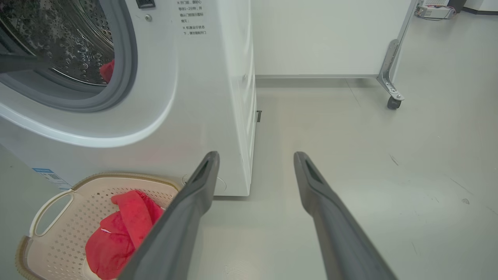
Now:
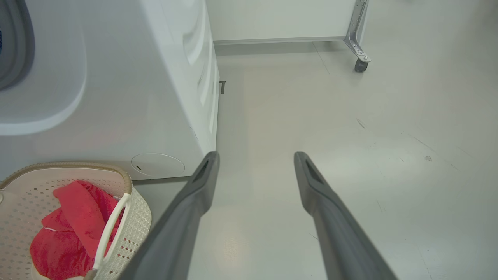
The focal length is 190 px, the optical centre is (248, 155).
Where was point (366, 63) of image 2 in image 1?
[399, 101]
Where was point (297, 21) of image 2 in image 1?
[331, 61]
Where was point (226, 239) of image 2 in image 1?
[257, 260]
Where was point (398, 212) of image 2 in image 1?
[432, 253]
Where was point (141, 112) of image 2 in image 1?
[201, 139]
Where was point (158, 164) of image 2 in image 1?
hidden
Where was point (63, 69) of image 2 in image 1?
[148, 102]
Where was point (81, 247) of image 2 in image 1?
[130, 250]
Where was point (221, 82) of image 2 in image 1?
[258, 111]
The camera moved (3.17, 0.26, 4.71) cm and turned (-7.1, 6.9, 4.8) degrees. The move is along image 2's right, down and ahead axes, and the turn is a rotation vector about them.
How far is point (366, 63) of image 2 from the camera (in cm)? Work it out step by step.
Same point in image 1: (399, 101)
Lens distortion: small
With the camera's turn undone = (399, 101) rotated by (7.1, -6.9, -4.8) degrees = (365, 69)
Shift in y = 69 − 63 = 6 px, too small to triangulate
Depth ≈ 73.2 cm
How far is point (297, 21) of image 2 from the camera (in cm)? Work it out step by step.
Same point in image 1: (331, 61)
Lens distortion: small
With the camera's turn undone = (331, 61) rotated by (7.1, -6.9, -4.8) degrees = (301, 28)
Shift in y = 28 − 21 = 7 px, too small to triangulate
Depth ≈ 75.4 cm
